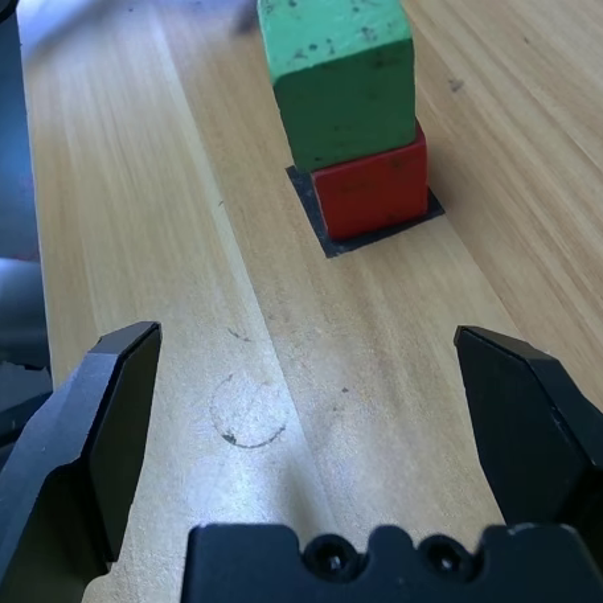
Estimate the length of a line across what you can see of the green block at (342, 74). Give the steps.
Actual span ≈ 3.8 cm
Opposite edges: (274, 87), (412, 62)
Span in the image = √((412 - 274)² + (87 - 62)²) = 140 px
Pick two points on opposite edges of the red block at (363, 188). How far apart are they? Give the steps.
Actual span ≈ 3.7 cm
Opposite edges: (321, 203), (426, 168)
Span in the image = √((426 - 321)² + (203 - 168)²) = 111 px
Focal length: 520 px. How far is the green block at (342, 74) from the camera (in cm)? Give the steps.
Distance from the camera = focal length · actual span / span in the image = 520 · 3.8 / 140 = 14.1 cm
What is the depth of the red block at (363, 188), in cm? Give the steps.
Distance from the camera = focal length · actual span / span in the image = 520 · 3.7 / 111 = 17.3 cm
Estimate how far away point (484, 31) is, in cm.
23.9
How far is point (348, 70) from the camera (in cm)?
14.1
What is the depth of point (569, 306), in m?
0.17
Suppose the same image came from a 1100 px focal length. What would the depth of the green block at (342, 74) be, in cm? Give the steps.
Distance from the camera = focal length · actual span / span in the image = 1100 · 3.8 / 140 = 29.9 cm
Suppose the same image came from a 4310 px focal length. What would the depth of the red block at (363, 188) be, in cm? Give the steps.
Distance from the camera = focal length · actual span / span in the image = 4310 · 3.7 / 111 = 143.7 cm
